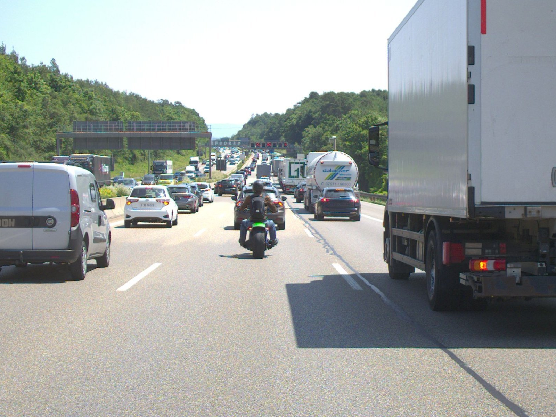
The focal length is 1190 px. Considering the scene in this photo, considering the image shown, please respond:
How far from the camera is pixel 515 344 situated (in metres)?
11.6

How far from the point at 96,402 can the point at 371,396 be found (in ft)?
6.46

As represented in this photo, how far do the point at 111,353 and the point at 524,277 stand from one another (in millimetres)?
4039

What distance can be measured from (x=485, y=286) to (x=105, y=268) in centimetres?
1090

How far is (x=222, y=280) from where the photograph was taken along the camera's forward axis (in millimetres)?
19189

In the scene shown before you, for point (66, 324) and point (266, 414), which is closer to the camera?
point (266, 414)

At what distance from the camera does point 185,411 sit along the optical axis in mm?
8029

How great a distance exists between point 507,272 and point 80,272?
28.2 feet

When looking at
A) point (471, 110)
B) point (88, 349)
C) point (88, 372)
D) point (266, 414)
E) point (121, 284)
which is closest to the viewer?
point (266, 414)

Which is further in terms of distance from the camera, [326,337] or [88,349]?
[326,337]

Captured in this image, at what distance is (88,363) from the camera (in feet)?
33.2

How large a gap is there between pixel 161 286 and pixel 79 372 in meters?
8.10

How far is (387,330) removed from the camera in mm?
12590

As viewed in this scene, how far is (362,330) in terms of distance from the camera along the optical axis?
1256cm

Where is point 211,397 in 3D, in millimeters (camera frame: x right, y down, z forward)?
(-480, 1350, 8588)

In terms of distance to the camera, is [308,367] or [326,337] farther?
[326,337]

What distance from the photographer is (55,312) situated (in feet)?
46.5

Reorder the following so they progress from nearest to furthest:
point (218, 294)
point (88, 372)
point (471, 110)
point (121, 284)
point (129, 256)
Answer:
point (88, 372), point (471, 110), point (218, 294), point (121, 284), point (129, 256)

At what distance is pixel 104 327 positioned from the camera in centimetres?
1275

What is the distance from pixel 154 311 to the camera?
14.4m

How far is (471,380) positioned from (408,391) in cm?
76

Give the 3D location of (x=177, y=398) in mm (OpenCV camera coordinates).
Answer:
(-726, 1359, 8600)

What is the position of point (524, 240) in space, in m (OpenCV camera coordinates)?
(2.83, 0.37, 13.68)
